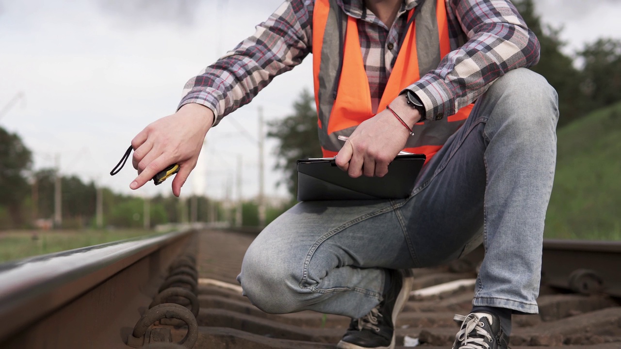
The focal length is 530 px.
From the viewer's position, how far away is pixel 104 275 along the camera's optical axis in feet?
4.08

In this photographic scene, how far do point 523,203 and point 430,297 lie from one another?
1.84 m

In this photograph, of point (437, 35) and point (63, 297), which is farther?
point (437, 35)

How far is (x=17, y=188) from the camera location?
5319 cm

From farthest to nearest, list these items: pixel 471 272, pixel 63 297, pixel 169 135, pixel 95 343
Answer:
1. pixel 471 272
2. pixel 169 135
3. pixel 95 343
4. pixel 63 297

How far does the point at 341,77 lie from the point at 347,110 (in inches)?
5.3

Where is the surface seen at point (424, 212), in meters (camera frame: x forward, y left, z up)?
(1.90, -0.41, -0.14)

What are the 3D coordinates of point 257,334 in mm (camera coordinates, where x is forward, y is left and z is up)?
(2000, 201, -608)

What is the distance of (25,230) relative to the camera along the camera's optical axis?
35875mm

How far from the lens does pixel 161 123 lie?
1.57 meters

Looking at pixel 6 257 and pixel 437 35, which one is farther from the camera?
pixel 6 257

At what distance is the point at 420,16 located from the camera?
196cm

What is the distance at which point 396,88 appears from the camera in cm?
192

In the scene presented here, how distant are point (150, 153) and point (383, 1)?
1.10 meters

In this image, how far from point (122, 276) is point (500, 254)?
1201 mm

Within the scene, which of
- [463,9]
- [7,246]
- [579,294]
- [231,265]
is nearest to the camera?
[463,9]

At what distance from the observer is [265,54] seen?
2074 mm

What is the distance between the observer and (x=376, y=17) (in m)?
2.04

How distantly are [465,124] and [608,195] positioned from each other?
1420cm

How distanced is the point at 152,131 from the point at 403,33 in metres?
1.05

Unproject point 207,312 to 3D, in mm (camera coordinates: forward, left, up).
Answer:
(2219, 432, -583)

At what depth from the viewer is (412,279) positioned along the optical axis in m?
2.20

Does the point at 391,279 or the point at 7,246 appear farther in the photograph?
the point at 7,246
